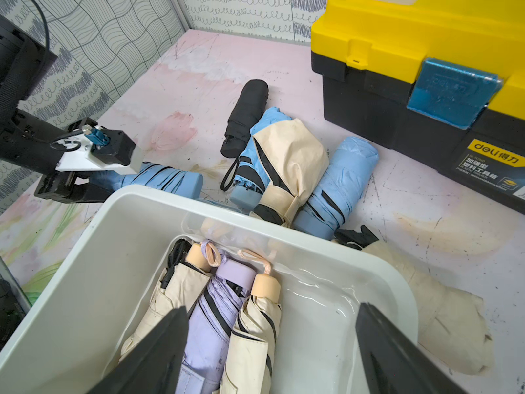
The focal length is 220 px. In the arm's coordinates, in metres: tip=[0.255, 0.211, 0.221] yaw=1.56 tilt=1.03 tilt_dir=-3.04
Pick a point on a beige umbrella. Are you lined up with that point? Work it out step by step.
Beige umbrella: pixel (247, 374)
Where the gripper would land if it went straight down: (301, 333)
Error right in the picture: about -0.048 m
Error up in the picture: about -0.033 m
Picture right, in the arm's axes = (cos(yaw), sin(yaw)) = (cos(1.56), sin(1.56)) = (0.011, 1.000)
Picture up, in the arm's axes = (-sin(yaw), cos(yaw)) = (-1.000, 0.011)
Move = error right * picture right + error up * picture up = -0.048 * (0.011, 1.000) + (-0.033) * (-1.000, 0.011) = (0.032, -0.048) m
Goal = tip + move = (0.255, 0.211) + (0.032, -0.048) = (0.287, 0.163) m
Length of the move = sqrt(0.032^2 + (-0.048)^2) = 0.058 m
Lined up (within 0.02 m)? 0.058 >= 0.02, so no
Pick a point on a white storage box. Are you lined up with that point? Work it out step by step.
White storage box: pixel (59, 353)
Where the gripper would land if it went straight down: (301, 333)
Error right in the picture: about -0.231 m
Error up in the picture: about -0.020 m
Picture right, in the arm's axes = (cos(yaw), sin(yaw)) = (cos(1.56), sin(1.56)) = (0.011, 1.000)
Picture up, in the arm's axes = (-sin(yaw), cos(yaw)) = (-1.000, 0.011)
Move = error right * picture right + error up * picture up = -0.231 * (0.011, 1.000) + (-0.020) * (-1.000, 0.011) = (0.017, -0.231) m
Goal = tip + move = (0.255, 0.211) + (0.017, -0.231) = (0.272, -0.020) m
Length of the move = sqrt(0.017^2 + (-0.231)^2) = 0.232 m
Lined up (within 0.02 m)? 0.232 >= 0.02, so no
